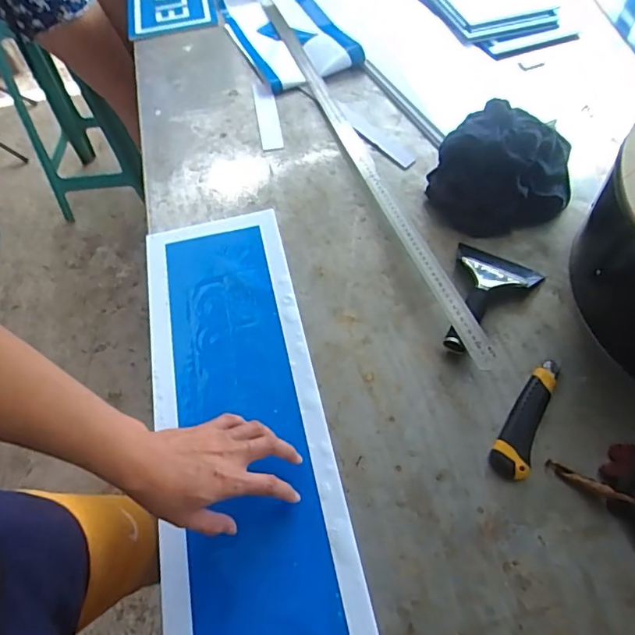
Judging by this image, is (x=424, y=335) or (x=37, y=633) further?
(x=424, y=335)

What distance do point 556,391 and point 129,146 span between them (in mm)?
1371

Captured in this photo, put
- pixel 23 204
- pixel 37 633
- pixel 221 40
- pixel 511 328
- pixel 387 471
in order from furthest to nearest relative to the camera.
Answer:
pixel 23 204 → pixel 221 40 → pixel 511 328 → pixel 387 471 → pixel 37 633

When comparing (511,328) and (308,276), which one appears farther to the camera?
(308,276)

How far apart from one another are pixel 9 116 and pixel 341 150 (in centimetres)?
200.1

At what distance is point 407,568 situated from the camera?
1.656ft

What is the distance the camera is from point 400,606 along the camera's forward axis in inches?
19.17

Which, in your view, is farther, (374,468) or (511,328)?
(511,328)

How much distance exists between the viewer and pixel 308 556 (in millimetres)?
513

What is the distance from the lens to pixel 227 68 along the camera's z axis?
1008mm

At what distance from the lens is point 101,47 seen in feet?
4.19

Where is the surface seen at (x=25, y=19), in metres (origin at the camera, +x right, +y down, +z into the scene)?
(-0.709, -0.724, 1.228)

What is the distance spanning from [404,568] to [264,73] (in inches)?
35.14

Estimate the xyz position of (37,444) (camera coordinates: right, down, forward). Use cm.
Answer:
(-21.9, 9.9, 39.6)

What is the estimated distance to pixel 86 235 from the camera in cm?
180.2

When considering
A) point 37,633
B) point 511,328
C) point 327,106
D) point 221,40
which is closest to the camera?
point 37,633

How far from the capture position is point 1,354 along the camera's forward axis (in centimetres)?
35.3

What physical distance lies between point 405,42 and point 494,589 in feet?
4.56

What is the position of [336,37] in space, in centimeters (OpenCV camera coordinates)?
(3.9, -56.7, 102.5)

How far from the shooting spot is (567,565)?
1.630ft

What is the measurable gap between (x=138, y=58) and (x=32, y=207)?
1.09 meters

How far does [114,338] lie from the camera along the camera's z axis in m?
1.56

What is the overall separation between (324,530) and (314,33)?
3.225 feet
